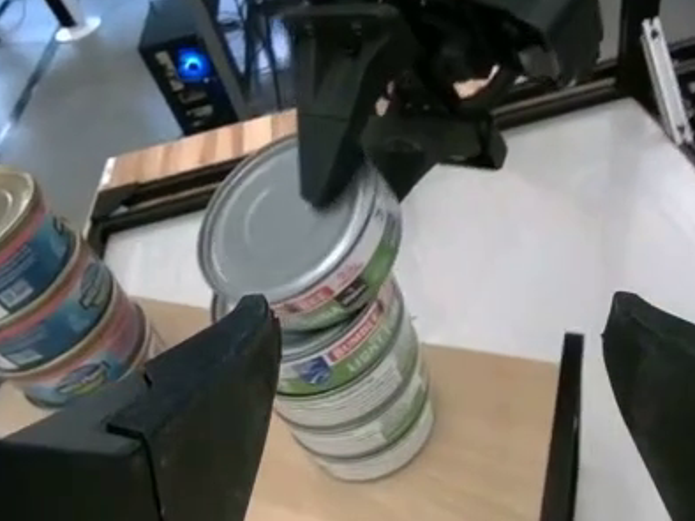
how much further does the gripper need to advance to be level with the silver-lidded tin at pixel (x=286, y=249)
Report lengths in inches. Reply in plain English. About 4.4 inches, forward only.
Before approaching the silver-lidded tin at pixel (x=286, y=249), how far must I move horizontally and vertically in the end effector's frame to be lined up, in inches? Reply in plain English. Go 2.0 inches to the left and 1.2 inches down.
